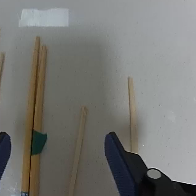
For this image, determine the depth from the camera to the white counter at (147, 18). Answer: It's roughly 23.3 cm from the lens.
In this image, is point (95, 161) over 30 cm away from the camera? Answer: No.
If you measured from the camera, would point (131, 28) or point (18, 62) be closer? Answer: Pretty sure it's point (18, 62).
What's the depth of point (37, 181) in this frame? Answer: Point (37, 181) sits about 15.8 cm away.
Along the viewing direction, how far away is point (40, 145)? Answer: The camera is 16.7 cm from point (40, 145).
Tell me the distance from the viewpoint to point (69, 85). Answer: That's 18.9 cm.
